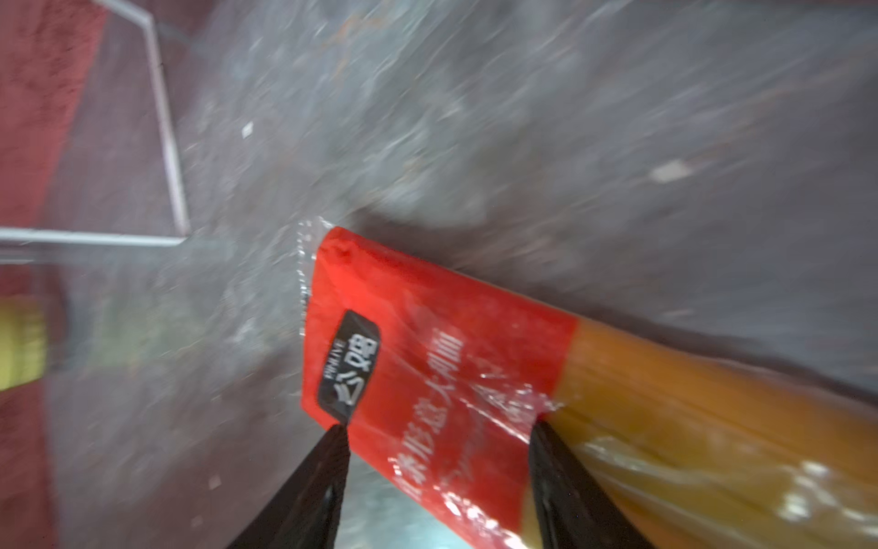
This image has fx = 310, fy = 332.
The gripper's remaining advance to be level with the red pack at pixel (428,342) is 21 mm.
